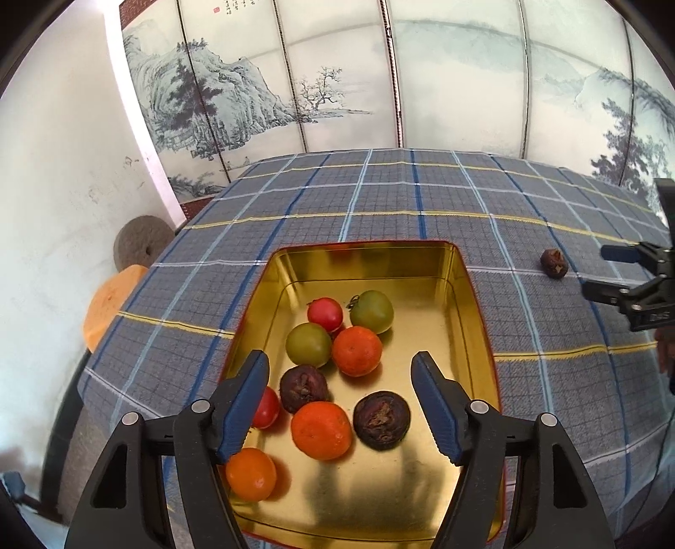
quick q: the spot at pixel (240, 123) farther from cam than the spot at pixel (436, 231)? yes
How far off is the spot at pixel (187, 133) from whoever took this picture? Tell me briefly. About 108.7cm.
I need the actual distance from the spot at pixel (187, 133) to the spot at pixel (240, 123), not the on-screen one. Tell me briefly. Just about 35.7cm.
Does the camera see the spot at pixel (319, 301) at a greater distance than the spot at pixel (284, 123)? no
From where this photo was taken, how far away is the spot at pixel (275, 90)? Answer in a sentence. I'd estimate 90.9cm.
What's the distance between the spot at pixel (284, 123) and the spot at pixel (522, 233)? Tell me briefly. Approximately 113.6cm.
